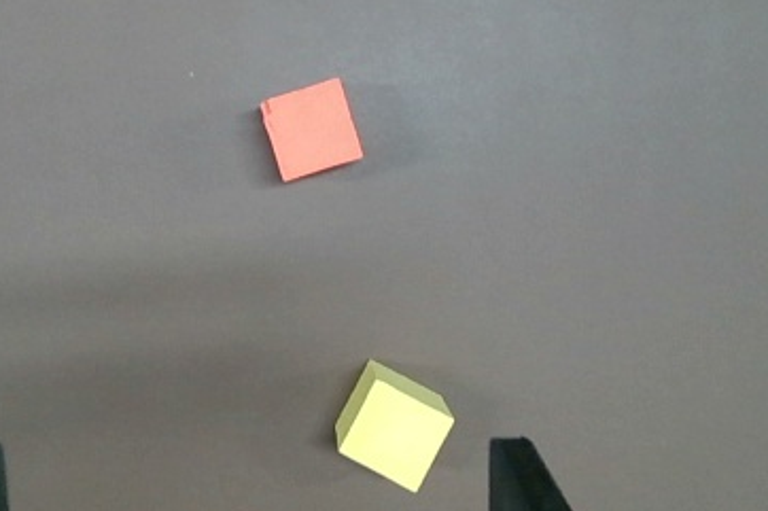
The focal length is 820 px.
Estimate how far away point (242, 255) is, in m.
0.637
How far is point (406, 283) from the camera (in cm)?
63.8
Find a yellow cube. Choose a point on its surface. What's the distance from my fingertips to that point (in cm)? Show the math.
Where the fingertips would meet: pixel (250, 450), depth ≈ 16.4 cm
Yellow cube: pixel (395, 427), depth ≈ 58.0 cm
Forward = object depth − fingertip depth = 58.0 − 16.4 = 41.6 cm
Right of the fingertips ≈ 7.6 cm
Down from the fingertips ≈ 13.5 cm
Distance = √(forward² + right² + down²) = √(41.6² + 7.6² + 13.5²) = 44.4 cm
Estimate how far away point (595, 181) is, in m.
0.640
